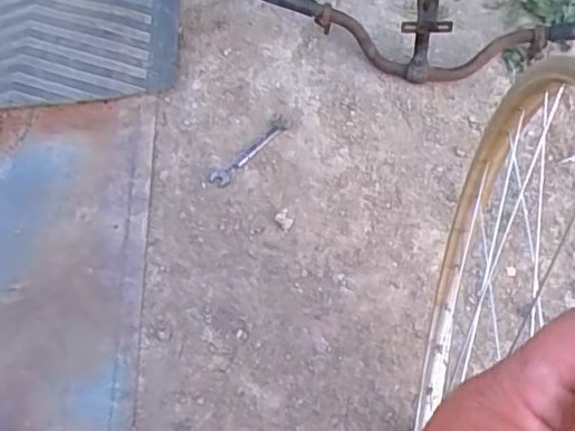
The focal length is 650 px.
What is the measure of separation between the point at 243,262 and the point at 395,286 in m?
0.201

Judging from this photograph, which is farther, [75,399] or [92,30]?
[92,30]

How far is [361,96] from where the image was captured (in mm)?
975

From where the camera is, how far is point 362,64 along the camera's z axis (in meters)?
1.005

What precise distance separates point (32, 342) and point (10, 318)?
0.047m

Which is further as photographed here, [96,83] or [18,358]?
[96,83]

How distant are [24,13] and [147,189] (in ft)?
1.221

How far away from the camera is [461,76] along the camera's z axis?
0.988 metres

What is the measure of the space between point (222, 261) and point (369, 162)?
25.3 centimetres

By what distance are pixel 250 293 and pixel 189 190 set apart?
0.181m

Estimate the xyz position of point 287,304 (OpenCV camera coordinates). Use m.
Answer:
(0.000, 0.113, 0.827)

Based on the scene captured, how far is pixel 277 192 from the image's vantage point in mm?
905

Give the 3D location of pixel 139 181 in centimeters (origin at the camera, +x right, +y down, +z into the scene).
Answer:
(-20.9, -4.8, 91.4)

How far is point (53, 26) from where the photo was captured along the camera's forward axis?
1028 mm

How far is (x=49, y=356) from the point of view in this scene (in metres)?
0.806

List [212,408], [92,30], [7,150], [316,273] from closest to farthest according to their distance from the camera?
[212,408]
[316,273]
[7,150]
[92,30]

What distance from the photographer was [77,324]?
0.824m

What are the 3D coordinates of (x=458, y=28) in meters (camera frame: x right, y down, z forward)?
(0.275, -0.302, 1.041)

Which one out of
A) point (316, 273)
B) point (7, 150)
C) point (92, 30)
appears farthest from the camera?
point (92, 30)

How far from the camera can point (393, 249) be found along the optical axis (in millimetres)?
860

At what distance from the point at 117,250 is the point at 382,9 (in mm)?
579

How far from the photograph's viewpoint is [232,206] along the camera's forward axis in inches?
35.46
